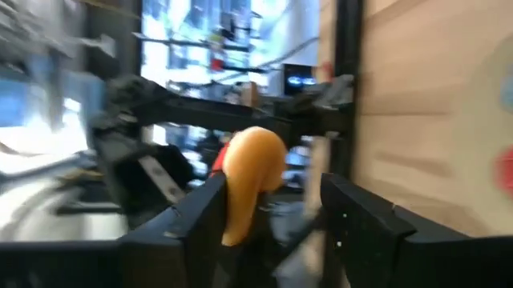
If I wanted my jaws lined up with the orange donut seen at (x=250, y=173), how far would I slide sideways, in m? Roughly 0.012 m to the left.
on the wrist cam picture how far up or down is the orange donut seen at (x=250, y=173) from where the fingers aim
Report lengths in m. Just 0.007 m up.
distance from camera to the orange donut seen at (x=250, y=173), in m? Around 0.104 m.
